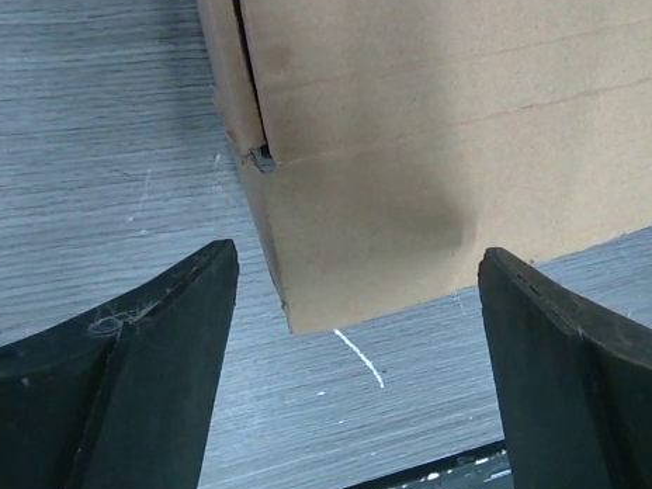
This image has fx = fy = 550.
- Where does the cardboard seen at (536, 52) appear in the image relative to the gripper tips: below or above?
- above
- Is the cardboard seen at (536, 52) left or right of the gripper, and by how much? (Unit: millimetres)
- 44 millimetres right
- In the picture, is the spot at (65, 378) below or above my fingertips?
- below
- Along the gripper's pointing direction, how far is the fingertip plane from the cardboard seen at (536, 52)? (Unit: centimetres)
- 2.6 centimetres
